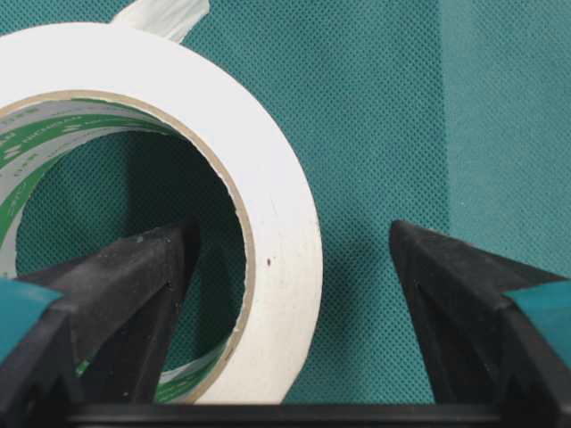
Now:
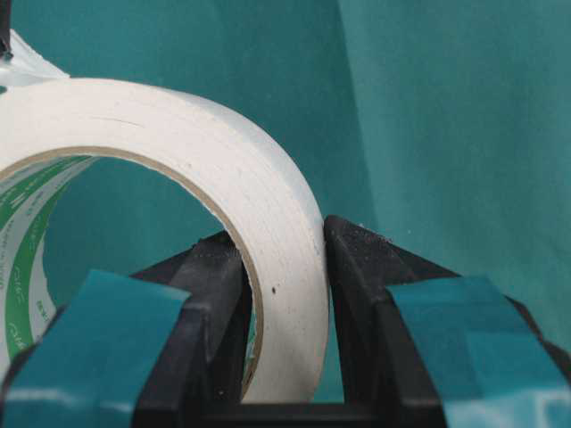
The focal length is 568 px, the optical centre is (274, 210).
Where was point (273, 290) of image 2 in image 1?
moved
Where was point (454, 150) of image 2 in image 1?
out of view
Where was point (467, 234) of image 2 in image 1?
out of view
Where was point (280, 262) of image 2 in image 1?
moved
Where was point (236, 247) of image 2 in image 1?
on the gripper
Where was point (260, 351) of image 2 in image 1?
moved
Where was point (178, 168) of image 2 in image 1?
moved
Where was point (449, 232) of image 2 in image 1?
out of view
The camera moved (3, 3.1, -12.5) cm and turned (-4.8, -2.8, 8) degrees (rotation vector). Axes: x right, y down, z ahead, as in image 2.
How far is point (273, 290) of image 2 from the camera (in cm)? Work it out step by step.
Same point in image 1: it moved, so can't triangulate
Estimated depth ≈ 12.5 cm
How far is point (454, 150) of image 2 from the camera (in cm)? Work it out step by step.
Same point in image 1: out of view, so can't triangulate
Estimated depth ≈ 26.2 cm
